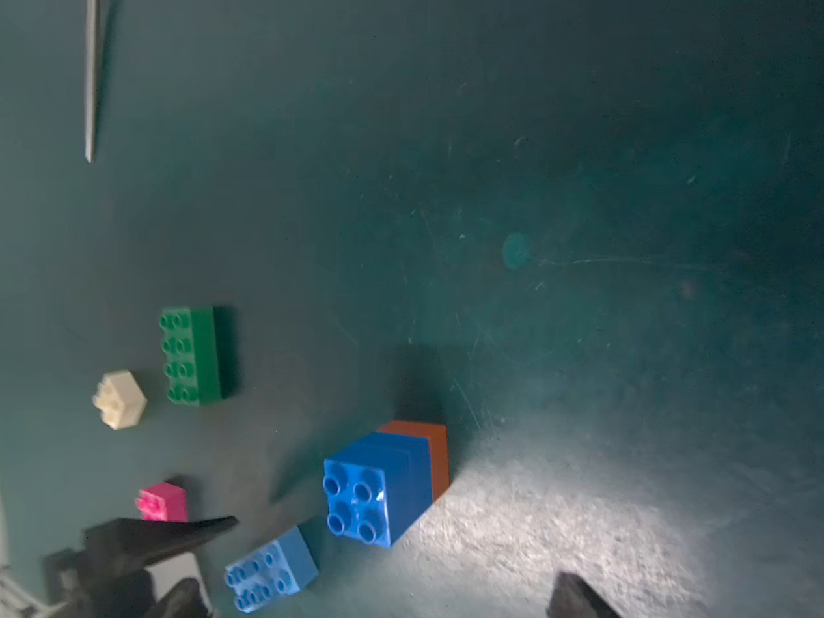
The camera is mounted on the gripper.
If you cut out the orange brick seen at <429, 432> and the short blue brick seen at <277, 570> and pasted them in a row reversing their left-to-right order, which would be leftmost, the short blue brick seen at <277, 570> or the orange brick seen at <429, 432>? the orange brick
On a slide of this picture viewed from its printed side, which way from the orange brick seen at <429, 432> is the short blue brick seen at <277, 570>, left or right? left
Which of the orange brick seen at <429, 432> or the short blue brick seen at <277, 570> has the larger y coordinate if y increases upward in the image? the orange brick
